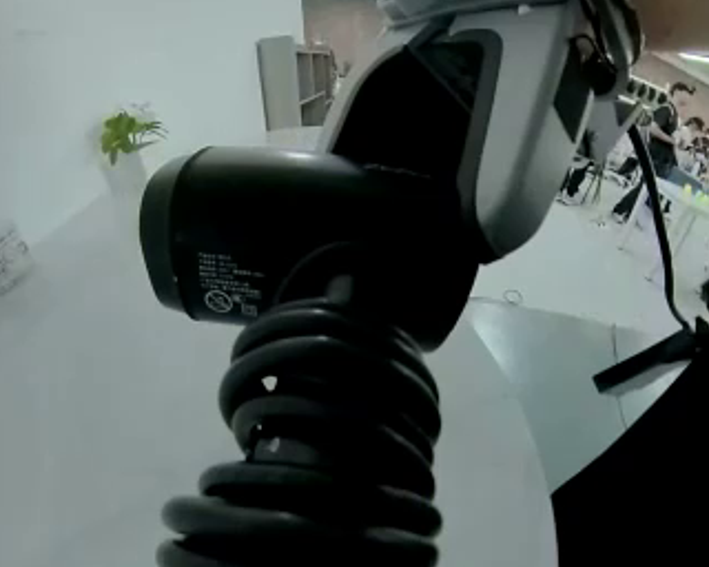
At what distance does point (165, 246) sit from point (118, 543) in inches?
5.87

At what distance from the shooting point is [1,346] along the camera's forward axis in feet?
0.750

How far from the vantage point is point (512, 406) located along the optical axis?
0.198 meters

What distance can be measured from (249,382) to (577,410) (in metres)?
1.369

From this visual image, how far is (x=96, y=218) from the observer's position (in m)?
0.474

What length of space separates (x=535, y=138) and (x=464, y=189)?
0.023m

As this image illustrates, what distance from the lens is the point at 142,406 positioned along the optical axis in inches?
7.08

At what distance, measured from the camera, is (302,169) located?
0.394 ft

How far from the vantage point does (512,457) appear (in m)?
0.168

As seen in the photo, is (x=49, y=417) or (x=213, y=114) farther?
(x=213, y=114)

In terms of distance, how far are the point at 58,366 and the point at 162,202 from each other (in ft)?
0.709

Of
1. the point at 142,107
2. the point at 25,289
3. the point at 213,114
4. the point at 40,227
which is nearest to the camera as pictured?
the point at 25,289

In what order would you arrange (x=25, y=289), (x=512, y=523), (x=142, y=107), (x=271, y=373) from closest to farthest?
(x=271, y=373), (x=512, y=523), (x=25, y=289), (x=142, y=107)

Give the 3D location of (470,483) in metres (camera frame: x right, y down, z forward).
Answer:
(0.066, 0.102, 0.153)

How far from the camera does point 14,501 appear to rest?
111 mm

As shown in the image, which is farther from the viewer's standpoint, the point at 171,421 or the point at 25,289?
the point at 25,289

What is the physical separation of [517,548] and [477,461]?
0.168 feet

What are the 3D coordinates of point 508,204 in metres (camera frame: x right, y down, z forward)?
(0.040, -0.022, 0.088)

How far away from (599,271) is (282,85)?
2025 mm

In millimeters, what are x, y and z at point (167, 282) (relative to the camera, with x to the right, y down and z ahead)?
(-68, -3, 114)

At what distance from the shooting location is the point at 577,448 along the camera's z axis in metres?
0.951

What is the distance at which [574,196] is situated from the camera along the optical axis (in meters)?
3.055

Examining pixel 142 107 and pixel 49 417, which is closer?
pixel 49 417
